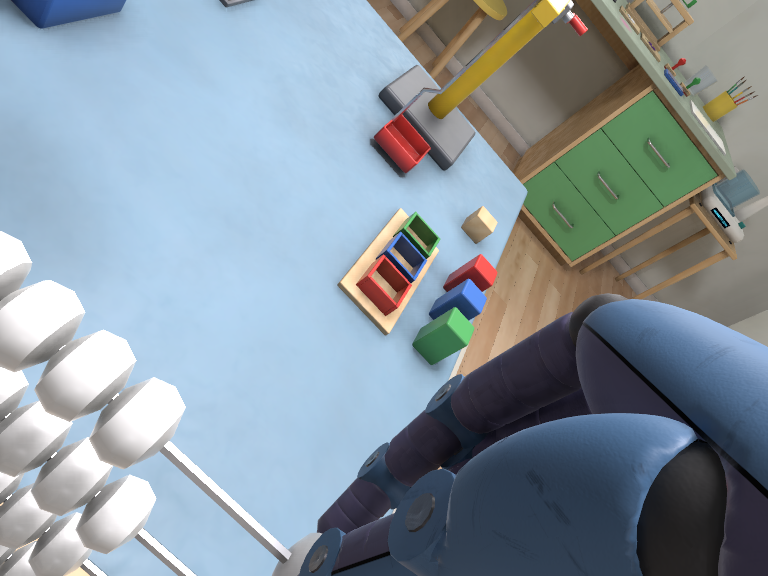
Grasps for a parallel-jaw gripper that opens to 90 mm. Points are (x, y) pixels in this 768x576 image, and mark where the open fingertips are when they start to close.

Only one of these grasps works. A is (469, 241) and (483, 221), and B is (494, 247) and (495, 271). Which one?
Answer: A

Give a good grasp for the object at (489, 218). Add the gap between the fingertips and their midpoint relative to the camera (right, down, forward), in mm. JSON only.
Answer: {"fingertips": [[461, 214], [486, 241]], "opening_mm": 57, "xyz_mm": [138, -92, 915]}

